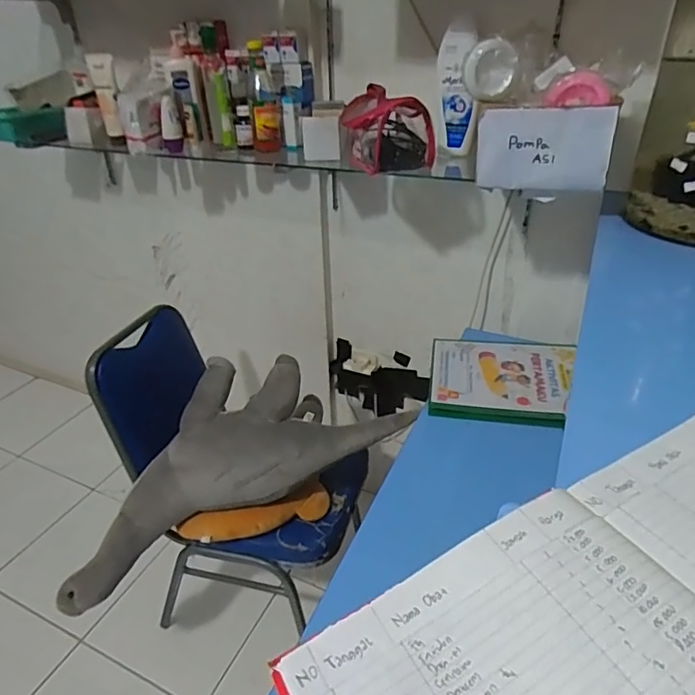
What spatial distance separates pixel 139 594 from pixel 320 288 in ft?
3.292

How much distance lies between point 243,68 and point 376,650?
131.2cm

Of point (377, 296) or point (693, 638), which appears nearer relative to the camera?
point (693, 638)

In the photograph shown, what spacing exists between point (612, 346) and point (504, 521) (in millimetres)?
623

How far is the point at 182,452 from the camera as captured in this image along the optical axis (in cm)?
108.4

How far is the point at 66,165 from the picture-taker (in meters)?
1.828

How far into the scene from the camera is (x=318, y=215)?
4.432 ft

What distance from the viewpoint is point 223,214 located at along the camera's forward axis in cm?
149.0

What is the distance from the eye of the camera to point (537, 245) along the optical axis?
45.13 inches

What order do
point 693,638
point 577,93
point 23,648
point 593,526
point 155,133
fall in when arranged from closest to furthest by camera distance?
point 693,638, point 593,526, point 577,93, point 155,133, point 23,648

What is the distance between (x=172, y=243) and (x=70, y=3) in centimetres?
74.9

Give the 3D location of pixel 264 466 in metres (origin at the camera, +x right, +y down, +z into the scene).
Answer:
(-0.166, 0.237, 1.030)

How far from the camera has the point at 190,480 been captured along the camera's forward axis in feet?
3.447

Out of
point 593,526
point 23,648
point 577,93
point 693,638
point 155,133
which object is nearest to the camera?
point 693,638

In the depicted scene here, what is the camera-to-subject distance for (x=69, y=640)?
53.85 inches

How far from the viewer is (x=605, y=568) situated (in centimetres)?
28.3

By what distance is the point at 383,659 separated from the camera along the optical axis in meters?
0.260

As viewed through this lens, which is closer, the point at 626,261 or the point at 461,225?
the point at 626,261

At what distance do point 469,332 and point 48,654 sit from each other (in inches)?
53.58

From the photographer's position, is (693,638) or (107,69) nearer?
(693,638)

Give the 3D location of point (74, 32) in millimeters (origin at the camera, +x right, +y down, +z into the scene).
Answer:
(-832, -962, 1570)

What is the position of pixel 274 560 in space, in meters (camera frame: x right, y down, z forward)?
(-0.154, 0.449, 1.085)

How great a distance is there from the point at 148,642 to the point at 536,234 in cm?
146.6
